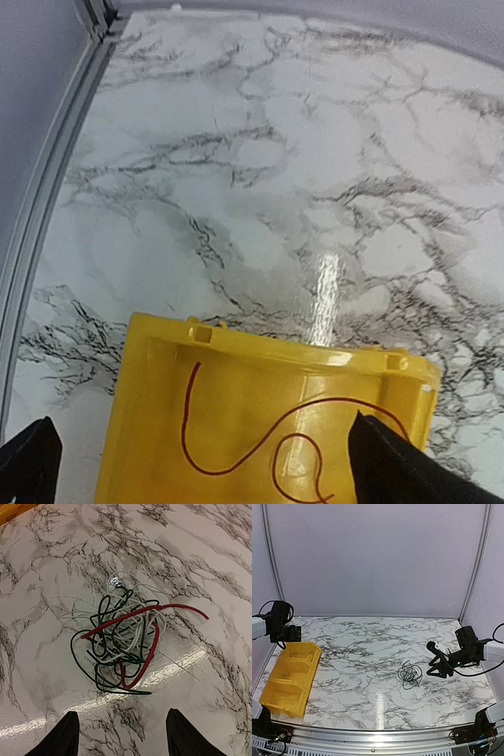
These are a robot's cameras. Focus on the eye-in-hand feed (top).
### what's the side-to-side gap from the fingers to the yellow bin at x=278, y=353
The lateral move that lines the hand up with the yellow bin at x=278, y=353 is 3.3 centimeters right.

### Compute the distance along the gripper's forward axis from the finger tips to the metal frame rail at x=31, y=262.
The metal frame rail at x=31, y=262 lies ahead of the gripper tips, along the gripper axis, by 18.0 centimeters.

### What is the remaining forward travel for the fingers to reach the yellow bin at x=278, y=353?
The forward offset of the yellow bin at x=278, y=353 from the gripper's fingertips along the tool axis is 5.6 centimeters.

### So is the metal frame rail at x=31, y=262 left of the fingers, or right of them?
Measured against the claw, the metal frame rail at x=31, y=262 lies left.

